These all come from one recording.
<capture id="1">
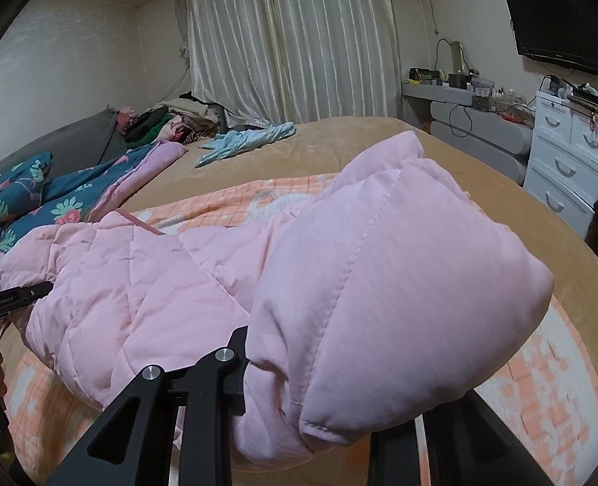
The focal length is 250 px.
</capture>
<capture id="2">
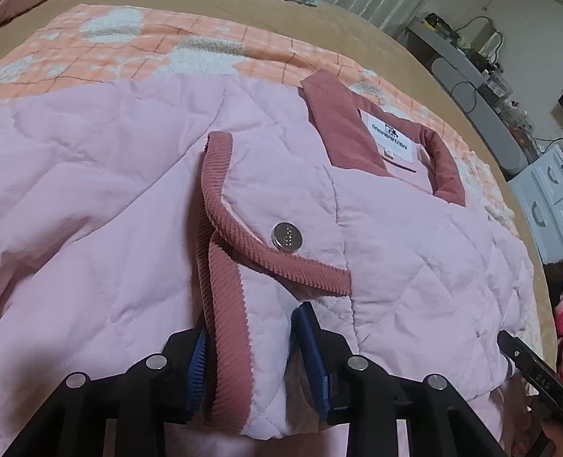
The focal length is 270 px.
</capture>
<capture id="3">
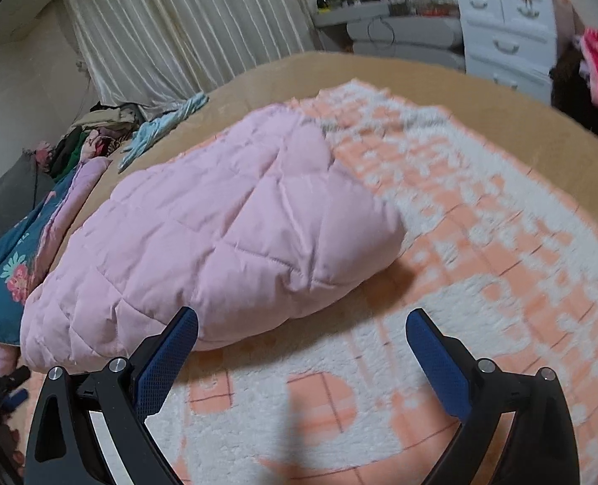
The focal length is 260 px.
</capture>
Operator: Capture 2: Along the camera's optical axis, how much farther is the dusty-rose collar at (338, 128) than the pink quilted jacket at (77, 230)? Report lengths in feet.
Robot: 0.4 ft
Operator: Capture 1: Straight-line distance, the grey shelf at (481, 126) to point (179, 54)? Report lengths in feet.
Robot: 10.0 ft
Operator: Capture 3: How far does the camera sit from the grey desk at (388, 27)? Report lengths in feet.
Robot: 3.8 ft
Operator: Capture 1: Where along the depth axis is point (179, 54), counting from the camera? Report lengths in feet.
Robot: 6.3 ft
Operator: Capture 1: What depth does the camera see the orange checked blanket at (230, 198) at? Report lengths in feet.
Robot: 1.9 ft
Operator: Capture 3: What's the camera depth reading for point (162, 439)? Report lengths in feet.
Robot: 0.4 ft
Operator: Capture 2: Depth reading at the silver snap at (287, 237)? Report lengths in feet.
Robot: 0.4 ft
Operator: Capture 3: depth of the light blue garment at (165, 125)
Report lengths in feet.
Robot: 2.9 ft
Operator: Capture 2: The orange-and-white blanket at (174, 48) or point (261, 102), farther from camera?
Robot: the orange-and-white blanket at (174, 48)
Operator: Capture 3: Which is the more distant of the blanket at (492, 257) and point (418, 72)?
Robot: point (418, 72)
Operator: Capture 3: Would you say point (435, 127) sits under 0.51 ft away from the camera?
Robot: no
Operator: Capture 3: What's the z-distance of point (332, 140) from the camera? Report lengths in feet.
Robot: 1.1 ft
